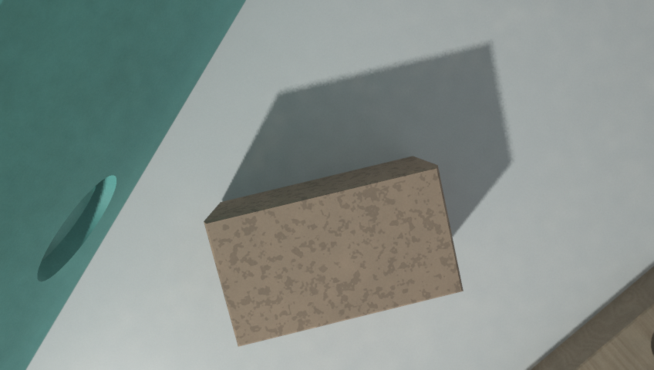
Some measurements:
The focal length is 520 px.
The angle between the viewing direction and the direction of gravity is 8°.
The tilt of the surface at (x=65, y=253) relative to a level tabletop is 52°.
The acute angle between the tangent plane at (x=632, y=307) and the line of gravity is 0°.
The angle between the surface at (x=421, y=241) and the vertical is 90°.
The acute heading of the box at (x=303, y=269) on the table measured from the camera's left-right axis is 13°.
